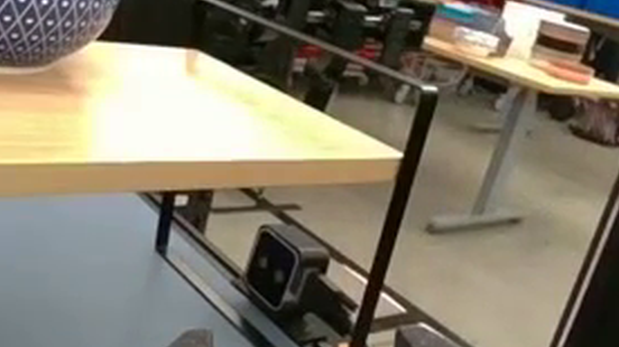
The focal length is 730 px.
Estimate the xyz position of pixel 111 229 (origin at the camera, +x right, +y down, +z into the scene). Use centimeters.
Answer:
(-15.9, 4.5, 56.7)

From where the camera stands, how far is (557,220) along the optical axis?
13.820 ft

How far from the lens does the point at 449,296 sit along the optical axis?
288.4 cm

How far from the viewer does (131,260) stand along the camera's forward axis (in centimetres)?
52.1

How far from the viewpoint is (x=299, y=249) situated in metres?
0.453

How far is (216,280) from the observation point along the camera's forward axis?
0.514 m

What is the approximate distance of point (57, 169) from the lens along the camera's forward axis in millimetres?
250

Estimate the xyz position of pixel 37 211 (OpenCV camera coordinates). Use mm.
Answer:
(-215, 30, 555)

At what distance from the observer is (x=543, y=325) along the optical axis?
2.844 metres

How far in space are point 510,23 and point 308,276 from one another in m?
3.054

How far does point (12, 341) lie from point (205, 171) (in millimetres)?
182

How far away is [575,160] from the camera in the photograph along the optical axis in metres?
5.644

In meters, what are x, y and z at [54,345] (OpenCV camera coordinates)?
(-0.145, 0.098, 0.395)

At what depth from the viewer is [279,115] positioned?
38.1cm
